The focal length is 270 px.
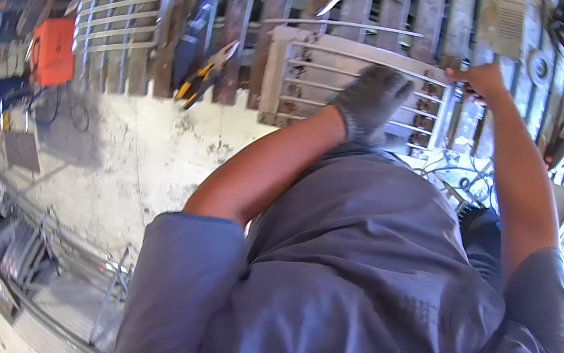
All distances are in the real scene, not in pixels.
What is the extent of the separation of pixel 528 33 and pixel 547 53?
10.0cm

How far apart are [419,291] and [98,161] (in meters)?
2.12

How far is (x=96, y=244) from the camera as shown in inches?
80.63

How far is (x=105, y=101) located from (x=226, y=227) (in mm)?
1712

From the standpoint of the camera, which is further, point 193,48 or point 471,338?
point 193,48

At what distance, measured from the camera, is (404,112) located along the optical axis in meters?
0.49

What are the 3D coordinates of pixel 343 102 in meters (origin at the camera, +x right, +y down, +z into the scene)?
(0.105, -0.128, 0.435)

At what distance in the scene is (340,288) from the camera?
21.8 centimetres

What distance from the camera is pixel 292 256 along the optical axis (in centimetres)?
28.6

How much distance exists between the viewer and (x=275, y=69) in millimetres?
477

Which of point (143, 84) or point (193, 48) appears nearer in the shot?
point (193, 48)

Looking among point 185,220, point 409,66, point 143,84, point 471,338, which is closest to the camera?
point 471,338

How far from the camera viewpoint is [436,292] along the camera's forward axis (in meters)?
0.21

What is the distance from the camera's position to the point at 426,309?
0.18 m

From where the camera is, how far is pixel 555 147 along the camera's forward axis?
456mm

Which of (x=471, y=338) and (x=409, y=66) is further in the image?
(x=409, y=66)

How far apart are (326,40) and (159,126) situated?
4.451 feet

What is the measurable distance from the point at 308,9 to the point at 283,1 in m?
0.05

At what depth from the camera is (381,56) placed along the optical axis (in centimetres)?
45.6

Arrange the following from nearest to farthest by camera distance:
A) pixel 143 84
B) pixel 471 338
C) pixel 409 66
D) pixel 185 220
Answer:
pixel 471 338 < pixel 185 220 < pixel 409 66 < pixel 143 84

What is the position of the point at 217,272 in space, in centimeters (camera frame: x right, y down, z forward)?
(-6.0, 8.6, 22.6)

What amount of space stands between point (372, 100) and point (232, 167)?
0.858ft

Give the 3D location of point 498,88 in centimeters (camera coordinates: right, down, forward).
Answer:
(38.3, -16.0, 33.7)
